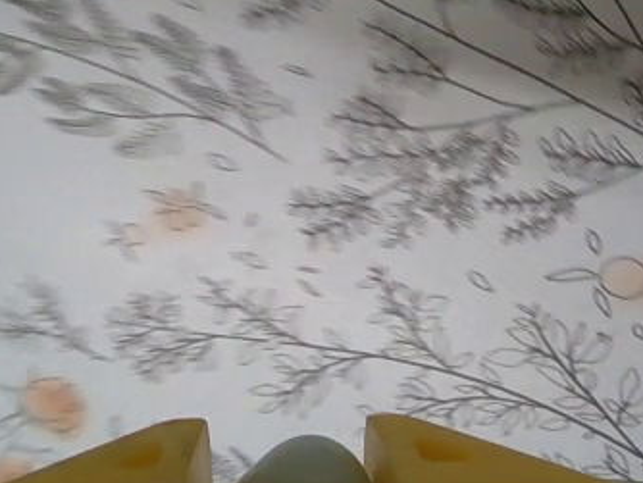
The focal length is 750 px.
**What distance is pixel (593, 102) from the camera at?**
About 14.4 centimeters

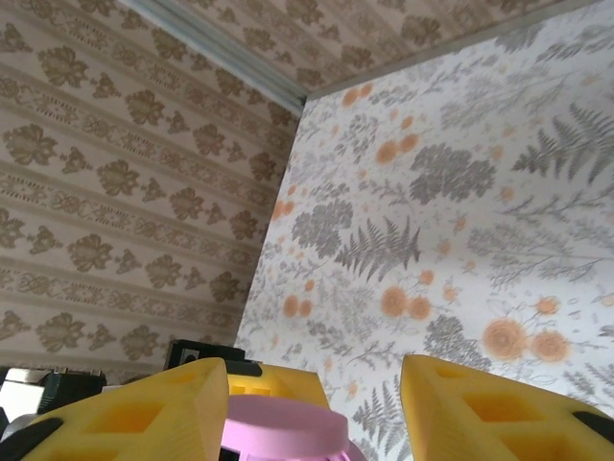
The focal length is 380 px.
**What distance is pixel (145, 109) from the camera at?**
About 69.9 centimeters

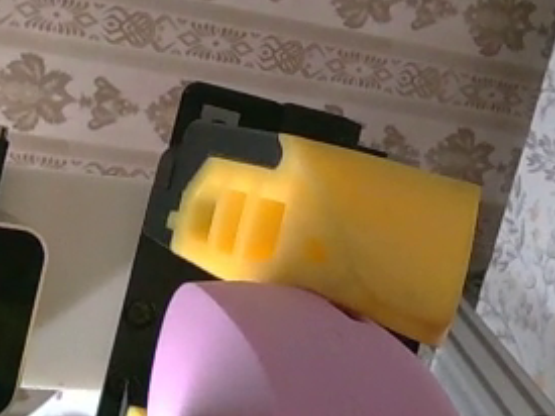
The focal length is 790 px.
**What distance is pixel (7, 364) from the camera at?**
About 16.8 centimeters

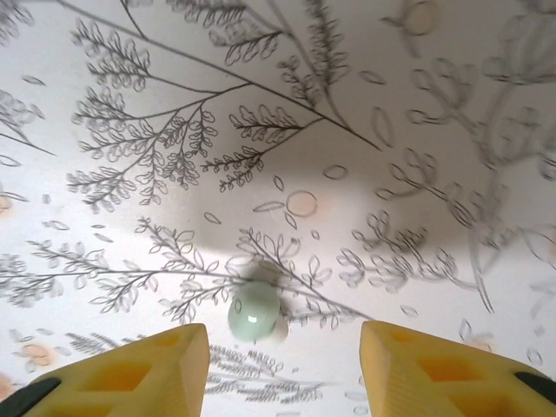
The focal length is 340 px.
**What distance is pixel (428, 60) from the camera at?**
About 8.1 centimeters

